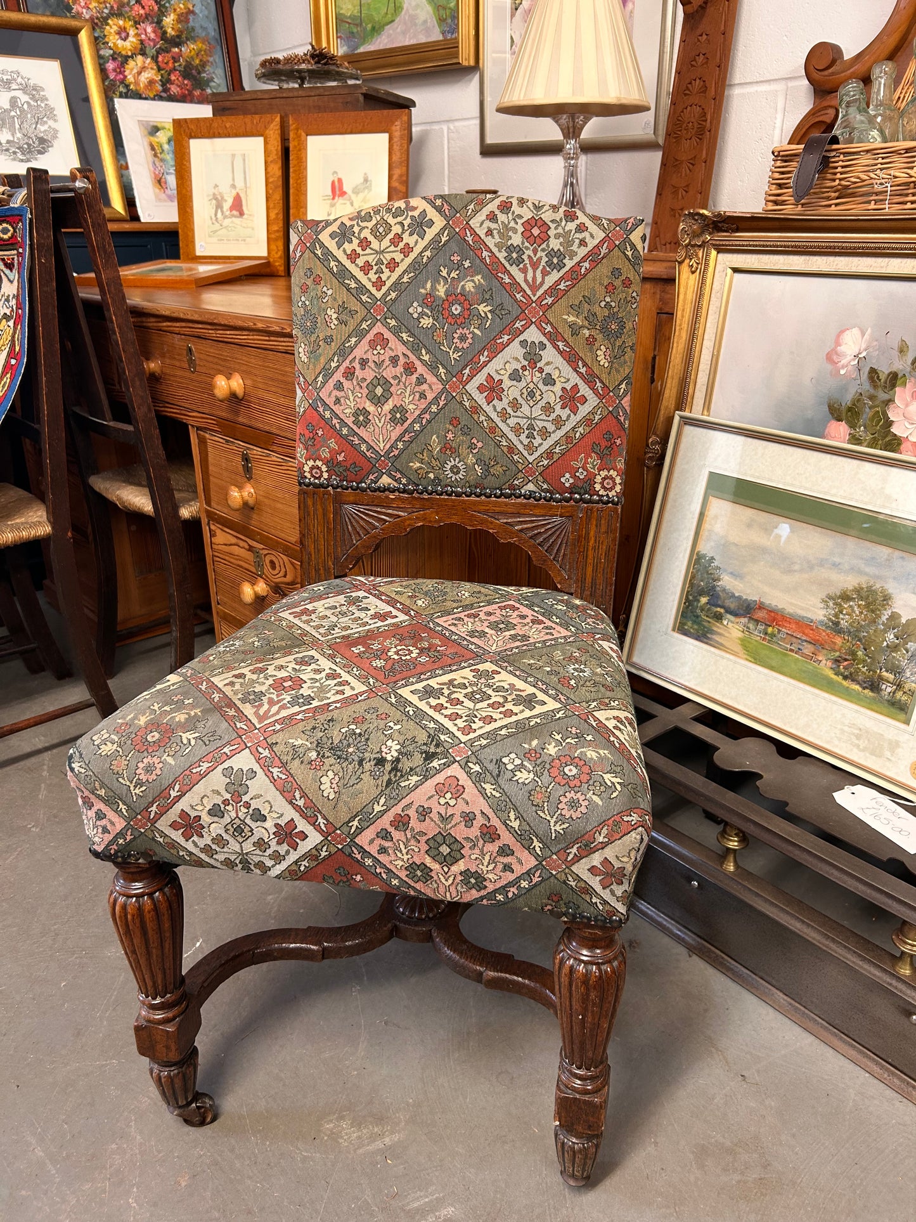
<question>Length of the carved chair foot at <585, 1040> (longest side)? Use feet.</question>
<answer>close to 1.0ft</answer>
